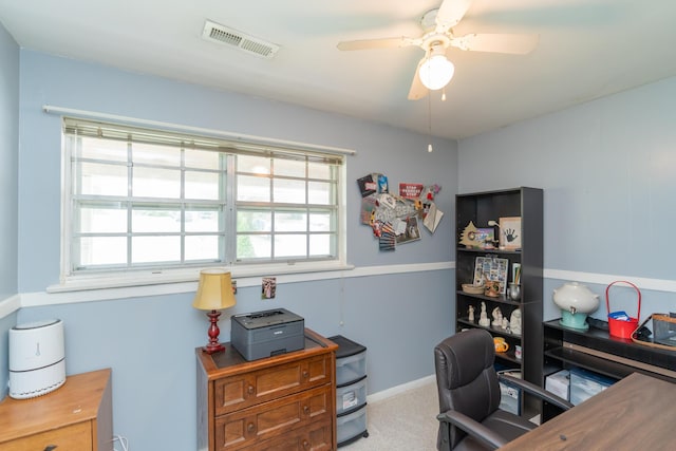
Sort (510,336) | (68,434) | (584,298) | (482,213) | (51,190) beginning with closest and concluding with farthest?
(68,434) → (51,190) → (584,298) → (510,336) → (482,213)

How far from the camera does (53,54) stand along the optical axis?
1749 mm

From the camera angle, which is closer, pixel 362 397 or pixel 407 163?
pixel 362 397

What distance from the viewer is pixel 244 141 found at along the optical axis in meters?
2.29

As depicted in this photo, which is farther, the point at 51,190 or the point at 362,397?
the point at 362,397

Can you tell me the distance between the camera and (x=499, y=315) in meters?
2.89

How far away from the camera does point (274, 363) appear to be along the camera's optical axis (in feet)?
6.07

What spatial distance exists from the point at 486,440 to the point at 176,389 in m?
1.81

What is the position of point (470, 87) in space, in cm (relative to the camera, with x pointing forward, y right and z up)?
(219, 92, 96)

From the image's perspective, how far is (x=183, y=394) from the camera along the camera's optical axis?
2047 mm

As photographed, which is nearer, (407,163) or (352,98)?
(352,98)

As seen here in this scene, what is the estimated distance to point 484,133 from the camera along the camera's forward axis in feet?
10.5

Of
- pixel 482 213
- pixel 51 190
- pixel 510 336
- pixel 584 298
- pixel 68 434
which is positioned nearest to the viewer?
pixel 68 434

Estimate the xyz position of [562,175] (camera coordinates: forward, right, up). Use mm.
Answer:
(2611, 1853, 410)

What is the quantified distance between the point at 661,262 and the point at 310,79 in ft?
8.58

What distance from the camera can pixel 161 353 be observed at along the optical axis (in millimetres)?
1991

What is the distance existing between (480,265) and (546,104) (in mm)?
1526

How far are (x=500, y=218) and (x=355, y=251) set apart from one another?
143cm

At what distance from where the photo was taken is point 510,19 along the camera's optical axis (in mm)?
1492

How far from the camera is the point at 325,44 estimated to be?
1694mm

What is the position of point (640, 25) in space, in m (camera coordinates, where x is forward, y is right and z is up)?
(1.54, 1.48, 0.98)

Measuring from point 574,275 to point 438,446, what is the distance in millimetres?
1855

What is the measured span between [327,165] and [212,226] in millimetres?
1090
